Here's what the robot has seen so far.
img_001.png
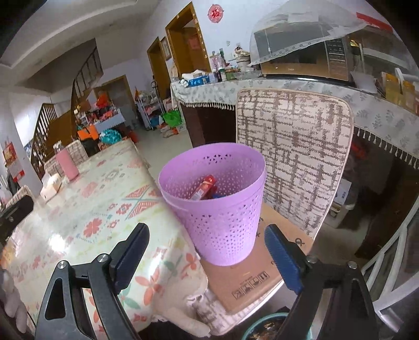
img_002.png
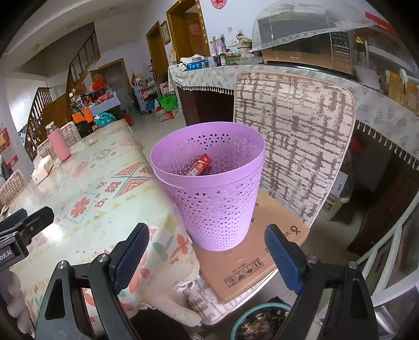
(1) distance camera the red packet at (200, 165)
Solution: about 359 mm
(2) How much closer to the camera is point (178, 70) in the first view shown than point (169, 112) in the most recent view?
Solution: 660 mm
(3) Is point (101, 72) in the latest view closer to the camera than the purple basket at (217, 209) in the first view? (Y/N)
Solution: N
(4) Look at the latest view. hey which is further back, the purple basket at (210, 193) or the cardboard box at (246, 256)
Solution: the cardboard box
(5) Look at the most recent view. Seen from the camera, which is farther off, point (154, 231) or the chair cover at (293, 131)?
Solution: the chair cover at (293, 131)
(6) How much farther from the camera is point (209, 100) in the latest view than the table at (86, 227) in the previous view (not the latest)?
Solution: 1216 mm
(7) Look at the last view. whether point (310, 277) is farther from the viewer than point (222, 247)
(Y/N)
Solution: N
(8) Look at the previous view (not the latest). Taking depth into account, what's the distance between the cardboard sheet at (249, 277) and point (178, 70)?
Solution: about 2962 mm
